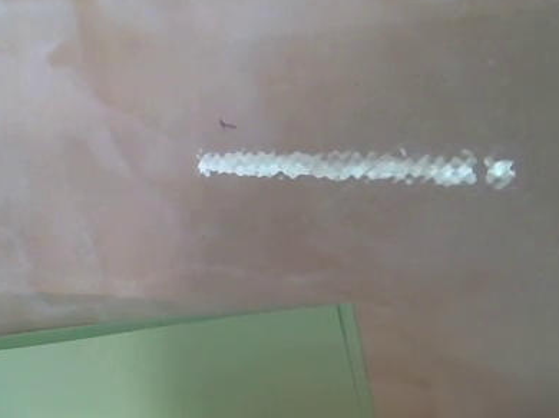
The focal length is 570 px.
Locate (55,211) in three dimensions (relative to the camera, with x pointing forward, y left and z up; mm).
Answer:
(99, 40, 0)

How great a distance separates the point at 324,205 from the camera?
0.076 metres

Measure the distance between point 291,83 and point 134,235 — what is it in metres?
0.036

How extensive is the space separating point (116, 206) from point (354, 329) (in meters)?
0.044

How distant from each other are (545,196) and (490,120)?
1.0cm

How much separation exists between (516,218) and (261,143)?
0.033m

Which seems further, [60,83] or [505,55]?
[60,83]

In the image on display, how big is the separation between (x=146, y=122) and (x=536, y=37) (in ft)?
0.174

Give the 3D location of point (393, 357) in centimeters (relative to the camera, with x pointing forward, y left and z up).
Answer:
(7.5, -1.5, -2.0)

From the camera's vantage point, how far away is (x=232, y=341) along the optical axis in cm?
8.5

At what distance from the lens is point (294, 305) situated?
0.080 m

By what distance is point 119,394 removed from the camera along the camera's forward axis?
0.098 meters

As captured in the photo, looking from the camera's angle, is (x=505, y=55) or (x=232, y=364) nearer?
(x=505, y=55)

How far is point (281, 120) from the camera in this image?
0.077 m

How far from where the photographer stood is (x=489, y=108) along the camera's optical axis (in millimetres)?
65

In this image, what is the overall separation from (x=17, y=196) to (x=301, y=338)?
0.060 meters

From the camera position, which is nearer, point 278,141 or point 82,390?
point 278,141

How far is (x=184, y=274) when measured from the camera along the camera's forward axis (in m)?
0.088

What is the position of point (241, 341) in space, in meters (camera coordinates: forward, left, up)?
(0.085, 0.006, -0.020)

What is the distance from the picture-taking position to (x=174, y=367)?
0.300 feet

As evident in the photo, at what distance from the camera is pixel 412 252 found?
72 mm
